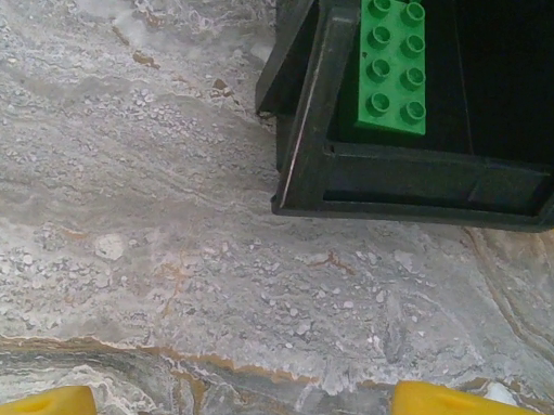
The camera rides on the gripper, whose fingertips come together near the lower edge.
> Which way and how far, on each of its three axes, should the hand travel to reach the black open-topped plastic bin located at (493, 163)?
Approximately 9.2 centimeters right, 3.3 centimeters up and 8.5 centimeters forward.
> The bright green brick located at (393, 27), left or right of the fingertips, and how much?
Best guess: 6.7 centimeters right.
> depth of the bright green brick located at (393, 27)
Its depth is about 18.6 centimeters.
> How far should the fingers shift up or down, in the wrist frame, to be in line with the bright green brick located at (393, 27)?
Shift 7.9 centimeters up to line up.
